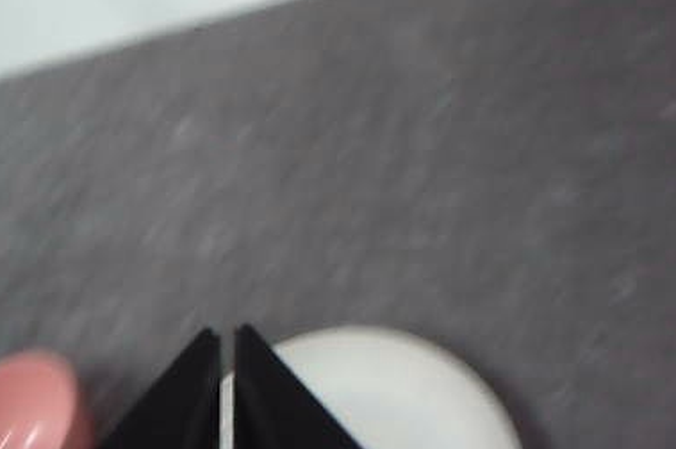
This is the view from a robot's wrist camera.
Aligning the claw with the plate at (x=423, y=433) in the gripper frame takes 104 millimetres right and 211 millimetres down.
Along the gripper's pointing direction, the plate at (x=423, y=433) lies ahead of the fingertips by 235 millimetres.
